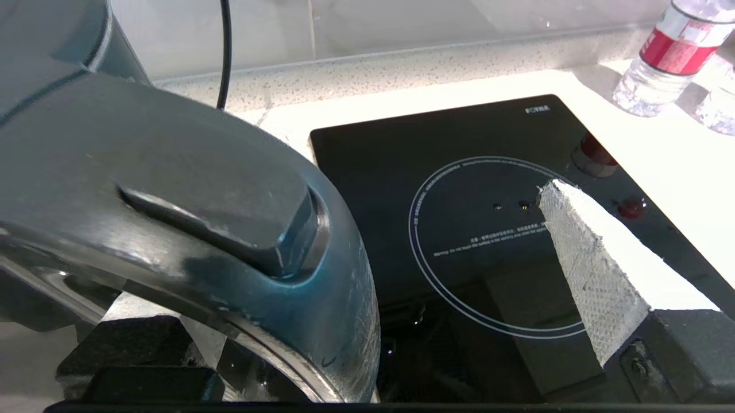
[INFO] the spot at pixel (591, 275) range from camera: 3.7 inches
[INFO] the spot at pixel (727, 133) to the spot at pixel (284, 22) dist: 22.1 inches
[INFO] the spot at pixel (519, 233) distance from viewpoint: 13.9 inches
